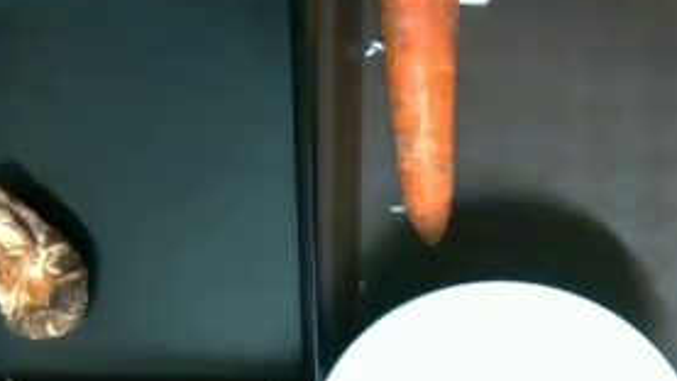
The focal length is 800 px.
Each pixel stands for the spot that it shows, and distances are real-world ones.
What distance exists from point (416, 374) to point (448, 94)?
3.90 inches

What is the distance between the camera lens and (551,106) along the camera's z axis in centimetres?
29.0

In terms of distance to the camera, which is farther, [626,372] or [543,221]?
[543,221]

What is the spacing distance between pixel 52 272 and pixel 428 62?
0.153 m

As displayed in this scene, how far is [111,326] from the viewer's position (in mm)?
303

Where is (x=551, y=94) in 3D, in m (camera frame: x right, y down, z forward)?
(0.072, -0.032, 0.290)

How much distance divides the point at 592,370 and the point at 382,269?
78 millimetres

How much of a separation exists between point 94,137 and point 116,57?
3.2 centimetres

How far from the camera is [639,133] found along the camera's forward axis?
28.9cm

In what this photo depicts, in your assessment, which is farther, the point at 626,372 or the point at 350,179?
the point at 350,179

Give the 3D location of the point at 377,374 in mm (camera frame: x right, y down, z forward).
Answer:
(13, 63, 271)

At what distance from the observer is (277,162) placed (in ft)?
0.972

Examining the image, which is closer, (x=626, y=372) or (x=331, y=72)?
(x=626, y=372)

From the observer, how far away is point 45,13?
0.300 metres

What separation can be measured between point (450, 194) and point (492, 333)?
5.1 centimetres

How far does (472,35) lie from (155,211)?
0.131m

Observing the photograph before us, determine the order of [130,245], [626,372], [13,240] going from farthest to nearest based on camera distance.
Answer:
[130,245] → [13,240] → [626,372]

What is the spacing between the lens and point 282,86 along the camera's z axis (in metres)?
0.295

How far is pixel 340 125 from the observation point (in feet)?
0.942

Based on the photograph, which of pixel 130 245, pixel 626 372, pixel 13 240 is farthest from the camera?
pixel 130 245

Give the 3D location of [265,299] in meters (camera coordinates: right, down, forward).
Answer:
(-0.028, 0.041, 0.298)

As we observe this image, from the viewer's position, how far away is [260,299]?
0.298 meters

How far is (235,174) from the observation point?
0.976 ft
